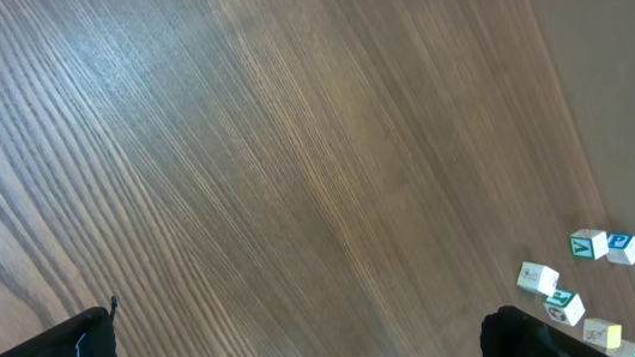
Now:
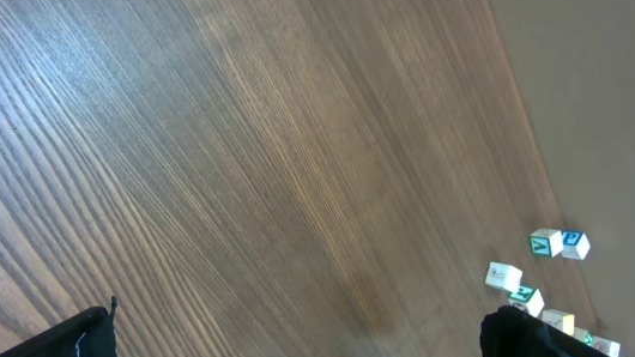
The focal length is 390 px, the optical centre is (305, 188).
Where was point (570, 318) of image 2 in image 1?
[617, 328]
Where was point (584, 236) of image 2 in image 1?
[634, 239]
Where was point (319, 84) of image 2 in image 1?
[335, 68]
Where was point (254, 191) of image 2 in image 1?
[265, 174]
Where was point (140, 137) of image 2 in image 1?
[150, 116]
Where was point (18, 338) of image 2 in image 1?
[27, 308]
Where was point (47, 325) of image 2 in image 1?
[54, 298]
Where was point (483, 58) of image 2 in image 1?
[517, 43]
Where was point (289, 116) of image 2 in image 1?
[303, 100]
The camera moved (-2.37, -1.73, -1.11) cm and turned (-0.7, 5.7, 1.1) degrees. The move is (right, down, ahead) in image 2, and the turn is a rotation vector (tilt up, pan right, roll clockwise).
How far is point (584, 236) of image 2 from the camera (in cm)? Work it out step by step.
Same point in image 1: (634, 239)
Lens distortion: small
Without the rotation = (634, 239) rotated by (0.7, -5.7, -1.1) degrees = (573, 225)
Parallax in x = 573 − 584 = -11 px
Pixels from centre = 573 − 305 = 268 px
Depth = (focal length × move right − pixels from centre × move ahead) / parallax = (390 × (-2.37) − 268 × (-1.11)) / (-11) = (-924.3 − (-297.48)) / (-11) = -626.82 / (-11) = 57.0 cm
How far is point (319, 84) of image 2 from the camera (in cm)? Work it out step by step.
Same point in image 1: (335, 68)
Lens distortion: small
Without the rotation = (335, 68) rotated by (0.7, -5.7, -1.1) degrees = (294, 63)
Parallax in x = 294 − 319 = -25 px
Pixels from centre = 294 − 305 = -11 px
Depth = (focal length × move right − pixels from centre × move ahead) / parallax = (390 × (-2.37) − (-11) × (-1.11)) / (-25) = (-924.3 − 12.21) / (-25) = -936.51 / (-25) = 37.5 cm
